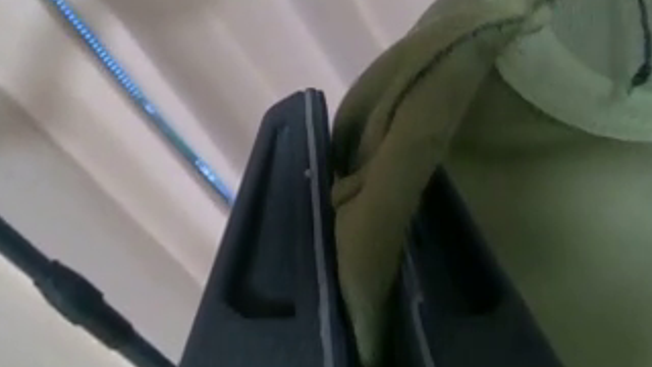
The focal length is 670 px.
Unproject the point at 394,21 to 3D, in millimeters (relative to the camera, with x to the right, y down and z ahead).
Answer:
(85, -205, 831)

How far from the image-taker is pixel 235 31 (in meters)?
0.767

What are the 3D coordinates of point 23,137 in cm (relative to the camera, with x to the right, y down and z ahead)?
(-34.7, -5.2, 73.4)

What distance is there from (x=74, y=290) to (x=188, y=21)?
35.5 cm

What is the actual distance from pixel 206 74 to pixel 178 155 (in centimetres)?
10.1

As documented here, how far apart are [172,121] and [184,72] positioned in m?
0.058

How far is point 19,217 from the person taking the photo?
74.3cm

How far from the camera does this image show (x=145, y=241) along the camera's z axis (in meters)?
0.880

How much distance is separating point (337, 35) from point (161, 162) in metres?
0.257

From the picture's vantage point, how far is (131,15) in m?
0.666

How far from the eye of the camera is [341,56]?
2.609 feet

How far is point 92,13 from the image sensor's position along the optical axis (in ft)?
2.105

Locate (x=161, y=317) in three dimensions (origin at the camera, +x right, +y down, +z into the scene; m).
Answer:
(-0.230, 0.186, 0.920)

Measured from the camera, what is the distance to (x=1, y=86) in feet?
2.307

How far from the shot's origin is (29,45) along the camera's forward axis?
65.7cm

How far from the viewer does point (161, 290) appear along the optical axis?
2.995 ft

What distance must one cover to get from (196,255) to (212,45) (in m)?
0.307
